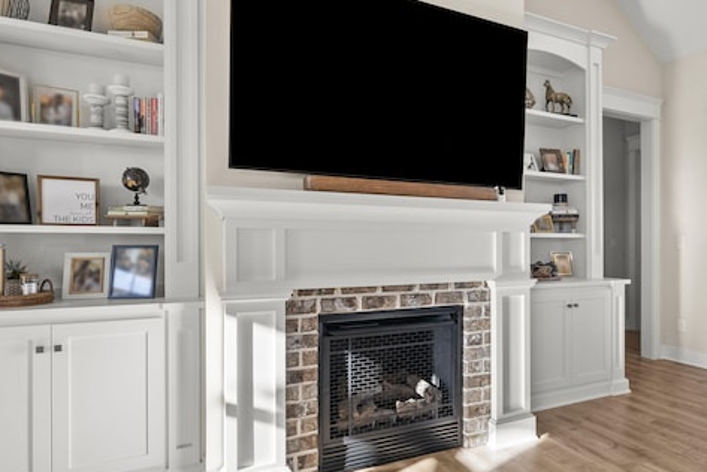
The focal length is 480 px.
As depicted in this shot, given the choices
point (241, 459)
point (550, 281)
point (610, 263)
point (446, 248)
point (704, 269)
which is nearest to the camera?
point (241, 459)

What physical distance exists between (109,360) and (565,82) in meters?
3.58

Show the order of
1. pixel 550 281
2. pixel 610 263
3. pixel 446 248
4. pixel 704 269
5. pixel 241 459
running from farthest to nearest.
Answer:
pixel 610 263, pixel 704 269, pixel 550 281, pixel 446 248, pixel 241 459

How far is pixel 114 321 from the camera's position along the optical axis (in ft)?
7.16

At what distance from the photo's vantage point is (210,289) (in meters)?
2.21

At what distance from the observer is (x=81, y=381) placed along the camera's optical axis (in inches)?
84.0

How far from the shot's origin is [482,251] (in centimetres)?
255

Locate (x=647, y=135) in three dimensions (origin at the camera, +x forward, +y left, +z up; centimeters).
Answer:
(435, -278, 95)

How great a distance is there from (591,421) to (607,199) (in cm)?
384

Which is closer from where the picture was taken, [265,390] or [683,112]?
[265,390]

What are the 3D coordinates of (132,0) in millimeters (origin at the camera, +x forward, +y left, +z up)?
(2644, 1120, 1202)

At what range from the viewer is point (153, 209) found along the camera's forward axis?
246cm

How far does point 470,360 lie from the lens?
8.40ft

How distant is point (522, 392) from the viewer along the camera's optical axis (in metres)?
2.64

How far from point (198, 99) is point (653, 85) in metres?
4.09

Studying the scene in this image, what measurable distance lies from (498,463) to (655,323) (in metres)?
2.94

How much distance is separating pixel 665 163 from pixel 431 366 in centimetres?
333

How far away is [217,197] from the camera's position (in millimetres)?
1969

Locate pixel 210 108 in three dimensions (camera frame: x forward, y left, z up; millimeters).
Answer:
(2203, 616, 554)

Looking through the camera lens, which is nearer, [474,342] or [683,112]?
[474,342]

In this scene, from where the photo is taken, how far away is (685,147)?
4.13 meters

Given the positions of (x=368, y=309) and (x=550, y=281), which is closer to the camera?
(x=368, y=309)

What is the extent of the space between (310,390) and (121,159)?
1.51 m
